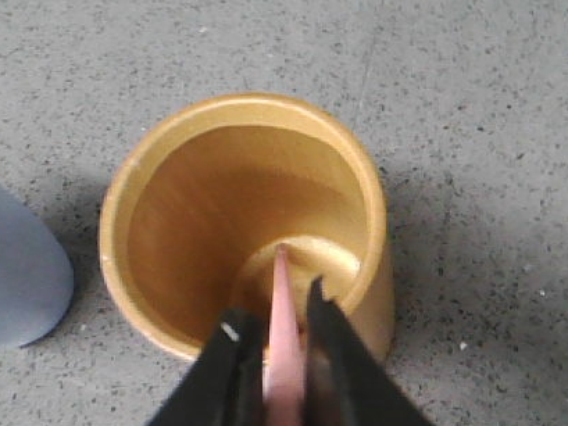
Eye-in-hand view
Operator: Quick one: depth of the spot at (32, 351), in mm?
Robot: approx. 329mm
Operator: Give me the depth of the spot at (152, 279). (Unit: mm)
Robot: approx. 213mm
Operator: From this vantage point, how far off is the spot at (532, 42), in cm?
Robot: approx. 33.7cm
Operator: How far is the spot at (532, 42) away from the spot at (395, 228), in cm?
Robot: approx. 11.7cm
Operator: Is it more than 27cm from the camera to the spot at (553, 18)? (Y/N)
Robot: Y
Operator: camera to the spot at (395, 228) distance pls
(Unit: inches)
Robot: approx. 12.5in
